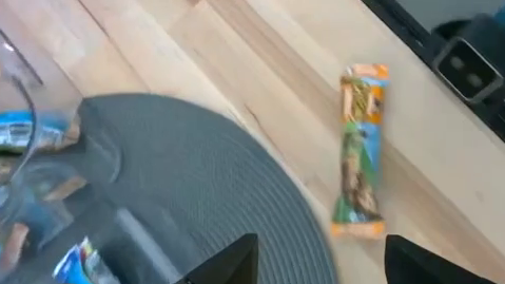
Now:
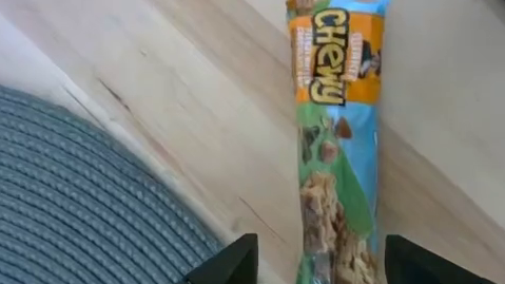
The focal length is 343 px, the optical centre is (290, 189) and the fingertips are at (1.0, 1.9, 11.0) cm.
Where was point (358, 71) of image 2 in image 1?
[372, 110]
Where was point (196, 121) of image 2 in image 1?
[290, 128]
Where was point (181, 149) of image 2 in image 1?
[281, 141]
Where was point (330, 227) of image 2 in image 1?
[355, 177]
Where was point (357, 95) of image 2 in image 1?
[371, 120]
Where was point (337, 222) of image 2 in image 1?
[359, 175]
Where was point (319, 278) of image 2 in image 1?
[348, 202]
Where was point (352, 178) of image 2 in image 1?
[366, 156]
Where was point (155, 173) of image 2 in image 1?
[267, 152]
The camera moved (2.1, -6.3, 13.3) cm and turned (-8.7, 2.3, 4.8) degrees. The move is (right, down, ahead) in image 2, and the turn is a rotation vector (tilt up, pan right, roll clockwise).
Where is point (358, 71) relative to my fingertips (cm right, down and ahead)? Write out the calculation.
Same point in image 1: (372, 110)
Lens distortion: small, but there's too little parallax to triangulate reliably
Estimated depth ≈ 11.6 cm
Right of the camera = (x − centre x) × depth / focal length = (358 − 290) × 11.6 / 343 = 2.3 cm
Down from the camera = (y − centre y) × depth / focal length = (71 − 189) × 11.6 / 343 = -4.0 cm
Offset = (right, down, depth) − fingertips = (2.3, -4.0, 11.6) − (1.0, 1.9, 11.0) = (1.3, -5.9, 0.6) cm
Is that point where the fingertips would close? no
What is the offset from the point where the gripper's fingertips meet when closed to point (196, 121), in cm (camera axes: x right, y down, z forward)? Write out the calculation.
Same point in image 1: (290, 128)
Lens distortion: small
Corrected for the turn = (290, 128) rotated by (8.7, -2.3, -4.8) degrees = (268, 73)
Parallax in x = 268 − 196 = 72 px
Pixels from centre = 268 − 290 = -22 px
Depth = (focal length × move right − pixels from centre × move ahead) / parallax = (343 × 2.1 − (-22) × 13.3) / 72 = (720.3 − (-292.6)) / 72 = 1012.9 / 72 = 14.1 cm
Right of the camera = (x − centre x) × depth / focal length = (196 − 290) × 14.1 / 343 = -3.9 cm
Down from the camera = (y − centre y) × depth / focal length = (121 − 189) × 14.1 / 343 = -2.8 cm
Offset = (right, down, depth) − fingertips = (-3.9, -2.8, 14.1) − (1.0, 1.9, 11.0) = (-4.9, -4.7, 3.1) cm
Is that point where the fingertips would close? no
